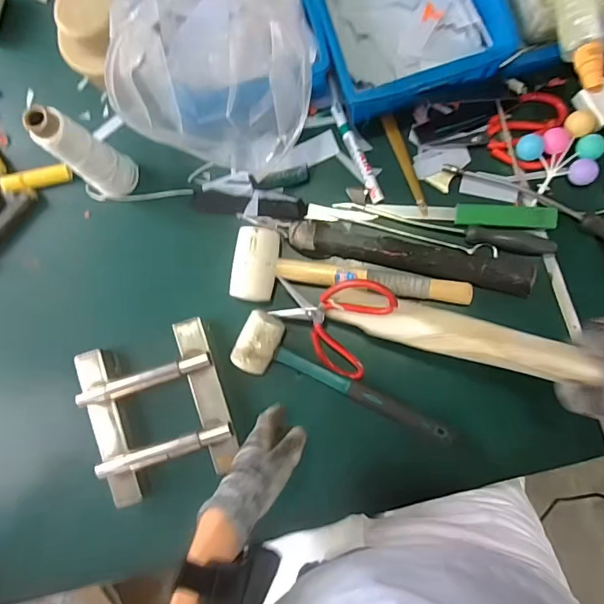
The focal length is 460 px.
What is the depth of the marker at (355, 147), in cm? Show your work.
Opposite edges: (332, 103), (380, 202)
Actual size across the line of sight ≈ 14.3 cm
Size in the image = √((380 - 332)² + (202 - 103)²) = 110 px
Depth = focal length · actual size / size in the image = 460 · 14.3 / 110 = 59.8 cm
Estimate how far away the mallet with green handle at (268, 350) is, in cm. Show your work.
Opposite edges: (251, 311), (452, 441)
Actual size across the line of sight ≈ 29.7 cm
Size in the image = √((452 - 251)² + (441 - 311)²) = 239 px
Depth = focal length · actual size / size in the image = 460 · 29.7 / 239 = 57.2 cm
